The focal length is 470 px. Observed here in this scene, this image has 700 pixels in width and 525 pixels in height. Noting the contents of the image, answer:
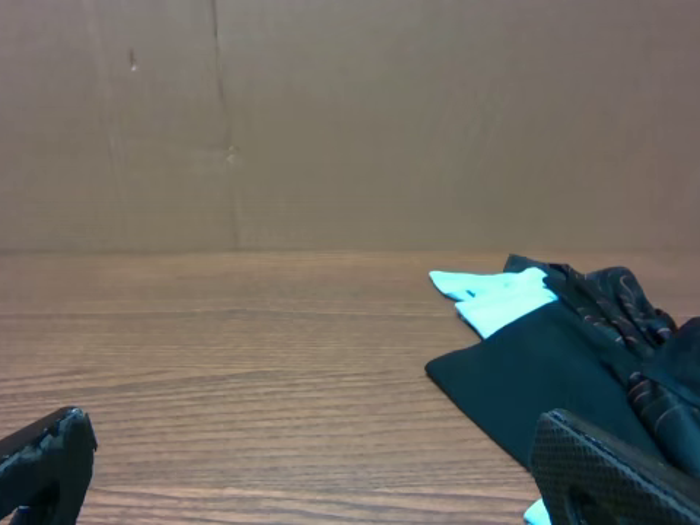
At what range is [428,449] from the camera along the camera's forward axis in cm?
33.3

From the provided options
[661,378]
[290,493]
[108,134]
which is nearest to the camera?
[290,493]

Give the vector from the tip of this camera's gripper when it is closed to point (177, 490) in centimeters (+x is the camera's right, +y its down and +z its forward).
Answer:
(-10.3, 11.2, 19.9)

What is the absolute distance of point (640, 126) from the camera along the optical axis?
23.46 inches

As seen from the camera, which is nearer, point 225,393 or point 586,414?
point 586,414

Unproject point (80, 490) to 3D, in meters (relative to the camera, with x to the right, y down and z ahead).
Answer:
(-0.052, 0.045, 0.088)

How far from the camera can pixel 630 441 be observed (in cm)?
32.0

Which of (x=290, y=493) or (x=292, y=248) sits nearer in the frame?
(x=290, y=493)

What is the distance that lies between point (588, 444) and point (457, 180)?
55.4 cm

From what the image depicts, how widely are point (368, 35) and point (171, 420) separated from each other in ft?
1.453

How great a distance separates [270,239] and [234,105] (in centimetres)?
17.7

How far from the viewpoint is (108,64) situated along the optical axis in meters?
0.521

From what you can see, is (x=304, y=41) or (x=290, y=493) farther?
(x=304, y=41)

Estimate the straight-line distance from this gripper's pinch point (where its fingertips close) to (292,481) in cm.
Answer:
23.7

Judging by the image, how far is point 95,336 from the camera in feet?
1.459

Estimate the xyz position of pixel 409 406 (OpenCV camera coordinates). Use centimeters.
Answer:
(4.5, 11.1, 37.1)

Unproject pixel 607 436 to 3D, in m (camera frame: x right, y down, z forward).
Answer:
(0.042, 0.029, 0.081)

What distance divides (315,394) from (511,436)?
14.7 cm

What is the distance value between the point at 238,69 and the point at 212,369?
1.120 ft

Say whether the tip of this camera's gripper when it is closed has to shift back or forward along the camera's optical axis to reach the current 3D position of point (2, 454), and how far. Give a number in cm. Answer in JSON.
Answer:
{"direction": "back", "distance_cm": 2.8}

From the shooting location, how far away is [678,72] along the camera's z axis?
0.571 m

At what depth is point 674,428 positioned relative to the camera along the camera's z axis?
30.7cm

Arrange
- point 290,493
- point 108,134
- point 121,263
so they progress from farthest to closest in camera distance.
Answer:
point 121,263, point 108,134, point 290,493

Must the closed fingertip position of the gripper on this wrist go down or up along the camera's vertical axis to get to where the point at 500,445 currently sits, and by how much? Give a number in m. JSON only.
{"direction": "down", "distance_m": 0.093}

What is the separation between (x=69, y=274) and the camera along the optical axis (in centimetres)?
56.0

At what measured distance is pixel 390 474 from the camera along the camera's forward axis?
0.312 meters

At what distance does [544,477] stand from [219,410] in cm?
30.9
